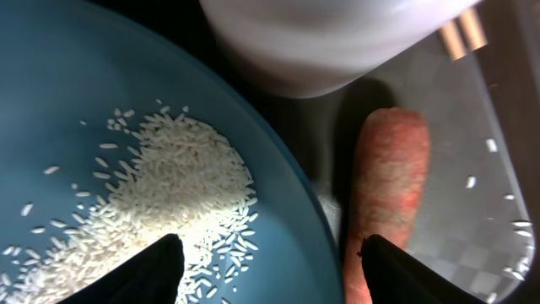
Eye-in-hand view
depth from camera for the blue bowl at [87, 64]
Round it.
Answer:
11 cm
Measure the gap from the fingertips to the carrot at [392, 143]. Round it.
Answer:
6 cm
how much do we translate the arm in the plane normal to the approach direction to target the blue bowl
Round it.
Answer:
left by 7 cm, then up by 6 cm
